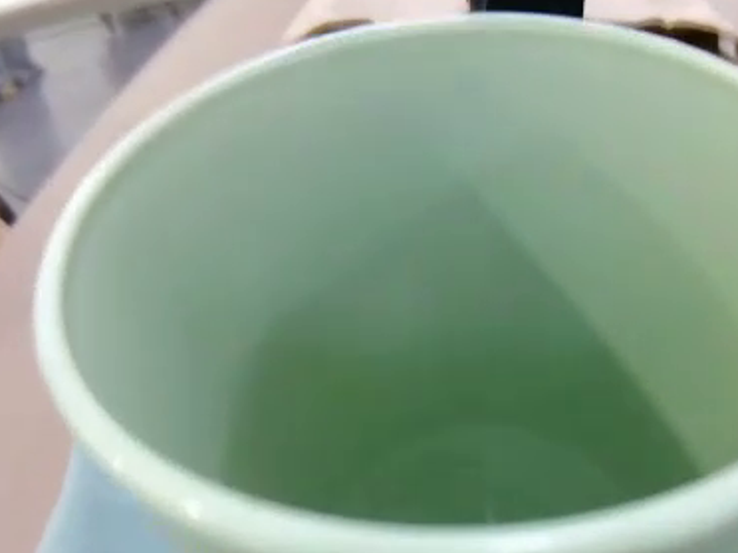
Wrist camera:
[INFO] estimated depth of the cup at x=475, y=369: 13.4 cm
[INFO] the surface at x=506, y=351 distance to camera: 13.1 cm
[INFO] the surface at x=280, y=18 or the surface at x=731, y=131 farther away: the surface at x=280, y=18
[INFO] viewer distance to the surface at x=457, y=159: 11.4 cm
[INFO] depth of the surface at x=473, y=335: 13.0 cm
[INFO] lens-to-surface at x=479, y=248 distance: 12.1 cm
[INFO] camera-to-surface at x=157, y=361 distance: 9.7 cm
[INFO] 3D dist the cup at x=475, y=369 to the surface at x=157, y=361: 6.2 cm
